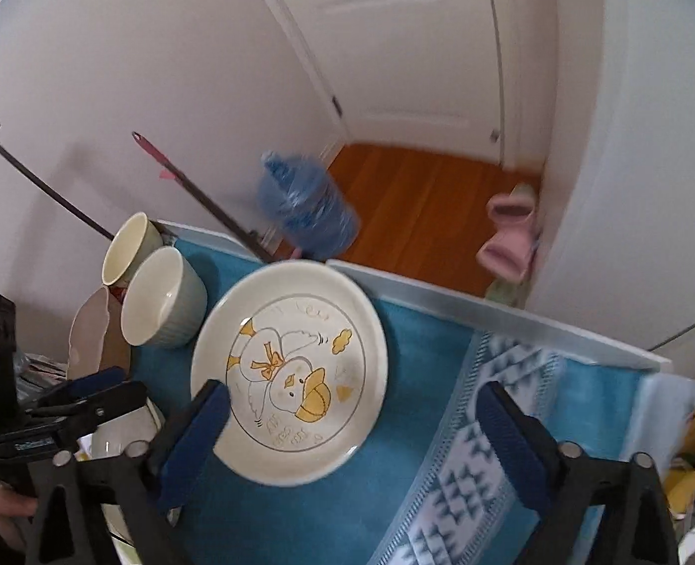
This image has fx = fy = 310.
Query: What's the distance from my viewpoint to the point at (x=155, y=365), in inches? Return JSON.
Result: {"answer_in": 12.0}
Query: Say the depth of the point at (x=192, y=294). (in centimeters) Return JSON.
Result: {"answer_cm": 27.9}
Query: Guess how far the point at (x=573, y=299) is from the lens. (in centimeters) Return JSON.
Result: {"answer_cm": 36.3}
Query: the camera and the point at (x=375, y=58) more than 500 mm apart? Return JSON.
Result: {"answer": true}
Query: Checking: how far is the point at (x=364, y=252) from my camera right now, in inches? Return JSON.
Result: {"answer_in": 44.7}
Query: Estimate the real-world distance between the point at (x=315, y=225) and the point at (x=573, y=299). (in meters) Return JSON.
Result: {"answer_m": 0.831}
